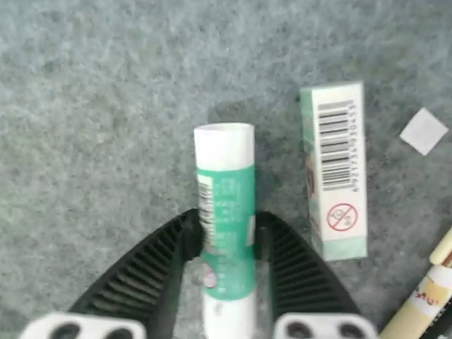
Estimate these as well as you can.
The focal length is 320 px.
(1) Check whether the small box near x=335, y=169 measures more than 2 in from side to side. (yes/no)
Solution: No.
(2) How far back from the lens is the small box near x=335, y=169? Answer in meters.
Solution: ~0.102 m.
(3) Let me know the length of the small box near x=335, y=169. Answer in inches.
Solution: ~2.3 in.
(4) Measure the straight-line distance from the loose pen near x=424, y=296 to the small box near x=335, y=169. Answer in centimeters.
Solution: ~6.8 cm.
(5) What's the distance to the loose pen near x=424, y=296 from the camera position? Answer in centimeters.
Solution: ~12.4 cm.
